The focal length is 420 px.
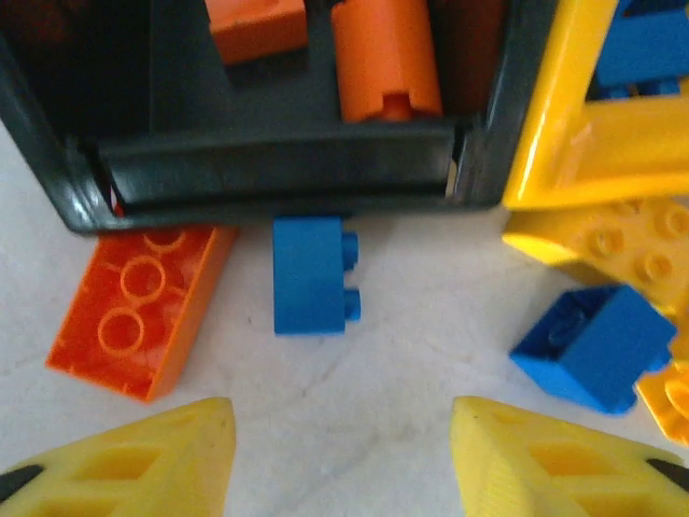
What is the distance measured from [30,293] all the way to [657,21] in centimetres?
21.2

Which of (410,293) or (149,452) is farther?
(410,293)

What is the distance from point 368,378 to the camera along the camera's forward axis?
0.461 ft

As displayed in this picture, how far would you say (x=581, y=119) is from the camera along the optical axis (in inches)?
3.98

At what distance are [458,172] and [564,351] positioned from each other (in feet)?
0.184

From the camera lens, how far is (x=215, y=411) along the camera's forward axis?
8.1 cm

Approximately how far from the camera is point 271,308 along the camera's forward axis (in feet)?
0.469

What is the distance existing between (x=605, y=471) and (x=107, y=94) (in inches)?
5.72

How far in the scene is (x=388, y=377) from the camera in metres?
0.141

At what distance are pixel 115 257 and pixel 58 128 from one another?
39 mm

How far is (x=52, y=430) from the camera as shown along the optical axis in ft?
0.445

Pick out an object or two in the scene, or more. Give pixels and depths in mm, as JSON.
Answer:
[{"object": "orange-red brick", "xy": [140, 312], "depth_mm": 122}, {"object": "blue brick", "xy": [310, 275], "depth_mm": 113}]

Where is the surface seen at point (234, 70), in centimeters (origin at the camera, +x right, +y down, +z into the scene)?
(-3.8, -6.8, 15.2)

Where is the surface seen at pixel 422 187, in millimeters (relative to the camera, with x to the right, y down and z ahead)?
(23, -20, 115)

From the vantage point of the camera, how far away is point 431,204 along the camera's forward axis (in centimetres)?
11.7

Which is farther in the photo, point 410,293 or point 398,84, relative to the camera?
point 410,293

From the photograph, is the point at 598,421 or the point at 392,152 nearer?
the point at 392,152

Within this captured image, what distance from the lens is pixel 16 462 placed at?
0.440 ft
